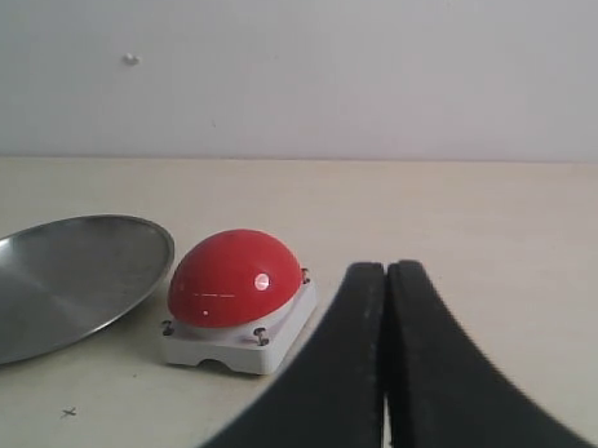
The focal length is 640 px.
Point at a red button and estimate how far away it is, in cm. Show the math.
Location: (239, 275)
Edges: (168, 295), (296, 260)
Size in pixels = √((296 − 168)² + (295 − 260)²) = 133 px
Real size ≈ 8.8 cm
Depth = focal length × real size ÷ size in pixels = 640 × 8.8 ÷ 133 = 42.3 cm
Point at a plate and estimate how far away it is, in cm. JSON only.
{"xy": [54, 282], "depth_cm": 53.8}
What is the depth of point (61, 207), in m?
0.68
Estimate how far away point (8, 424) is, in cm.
39.7
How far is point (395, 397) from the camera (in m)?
0.10
